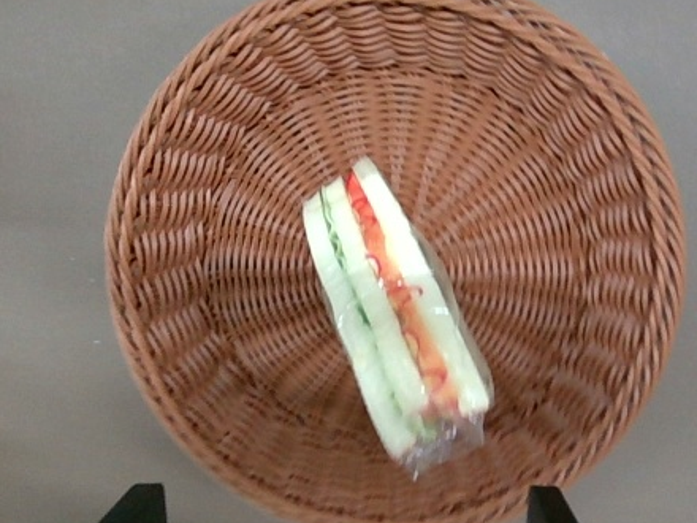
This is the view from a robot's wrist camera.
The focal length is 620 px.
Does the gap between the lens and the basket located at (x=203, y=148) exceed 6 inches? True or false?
true
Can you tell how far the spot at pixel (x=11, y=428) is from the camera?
~15.9 inches
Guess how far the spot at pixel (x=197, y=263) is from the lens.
~14.2 inches
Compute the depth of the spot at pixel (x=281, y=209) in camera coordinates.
~13.8 inches
